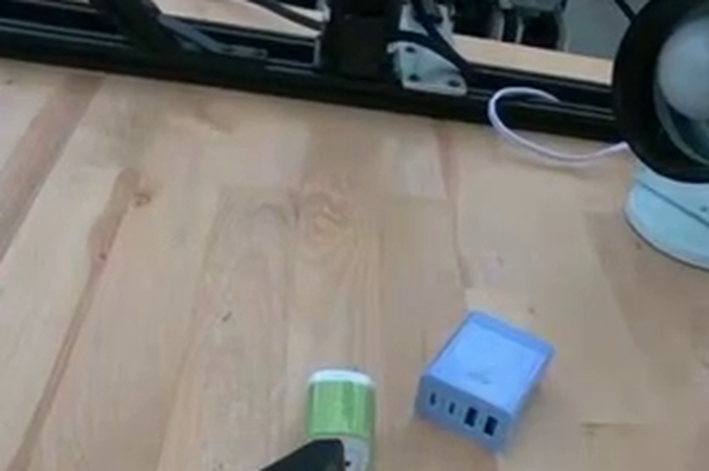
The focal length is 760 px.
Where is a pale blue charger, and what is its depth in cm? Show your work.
Pixel: (484, 382)
Opposite edges: (435, 354), (526, 399)
Size in pixels = √((526 - 435)² + (399 - 354)²) = 102 px
Actual size ≈ 4.5 cm
Distance = focal length × actual size / size in pixels = 760 × 4.5 / 102 = 33.5 cm
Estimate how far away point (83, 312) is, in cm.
34.6
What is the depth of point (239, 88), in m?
0.53
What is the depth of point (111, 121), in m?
0.47
